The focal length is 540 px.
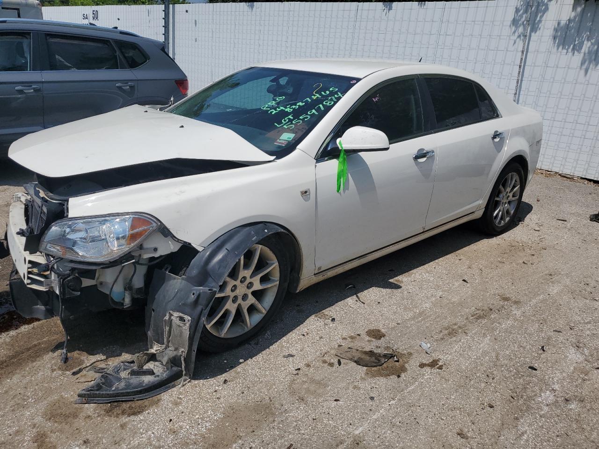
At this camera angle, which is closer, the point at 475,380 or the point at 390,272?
the point at 475,380

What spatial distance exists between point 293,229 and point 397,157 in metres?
1.12

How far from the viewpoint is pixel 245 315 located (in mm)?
3326

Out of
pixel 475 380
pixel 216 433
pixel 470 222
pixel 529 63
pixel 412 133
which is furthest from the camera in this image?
pixel 529 63

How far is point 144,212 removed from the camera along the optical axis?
2863 millimetres

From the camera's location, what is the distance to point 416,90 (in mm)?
4352

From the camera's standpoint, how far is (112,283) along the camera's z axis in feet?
9.75

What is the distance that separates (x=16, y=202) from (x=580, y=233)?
5.48m

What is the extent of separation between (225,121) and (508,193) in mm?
3103

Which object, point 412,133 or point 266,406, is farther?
point 412,133

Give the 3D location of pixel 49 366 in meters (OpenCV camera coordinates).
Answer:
(-1.45, 0.83, 3.16)

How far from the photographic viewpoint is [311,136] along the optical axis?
360cm

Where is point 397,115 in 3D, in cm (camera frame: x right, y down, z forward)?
(75, -84, 416)

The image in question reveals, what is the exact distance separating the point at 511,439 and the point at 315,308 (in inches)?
63.4

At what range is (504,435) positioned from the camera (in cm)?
284

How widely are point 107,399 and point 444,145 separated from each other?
3.11 meters

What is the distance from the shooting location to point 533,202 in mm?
6941

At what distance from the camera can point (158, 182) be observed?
10.0 feet

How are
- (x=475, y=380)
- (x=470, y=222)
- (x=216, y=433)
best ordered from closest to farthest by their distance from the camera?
(x=216, y=433), (x=475, y=380), (x=470, y=222)

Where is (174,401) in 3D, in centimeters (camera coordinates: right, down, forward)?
(-67, 95, 291)

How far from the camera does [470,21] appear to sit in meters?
8.74

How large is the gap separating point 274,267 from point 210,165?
0.75 m

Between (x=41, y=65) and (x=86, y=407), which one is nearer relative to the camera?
(x=86, y=407)
